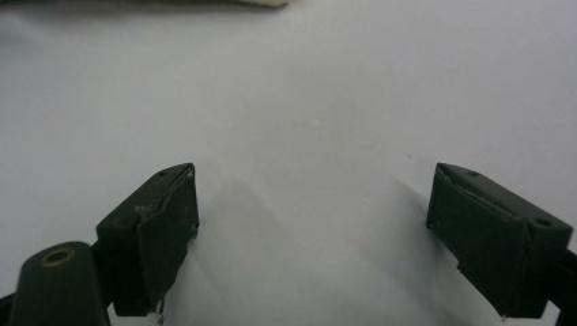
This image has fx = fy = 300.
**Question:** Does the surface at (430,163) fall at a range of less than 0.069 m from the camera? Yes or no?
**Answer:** no

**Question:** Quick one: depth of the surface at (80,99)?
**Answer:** 13.2 cm

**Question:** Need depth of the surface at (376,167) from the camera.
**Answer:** 11.3 cm

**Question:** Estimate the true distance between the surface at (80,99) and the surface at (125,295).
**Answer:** 10.7 cm

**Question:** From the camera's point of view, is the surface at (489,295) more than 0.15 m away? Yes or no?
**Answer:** no

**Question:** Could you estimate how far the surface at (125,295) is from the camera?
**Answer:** 6.2 cm

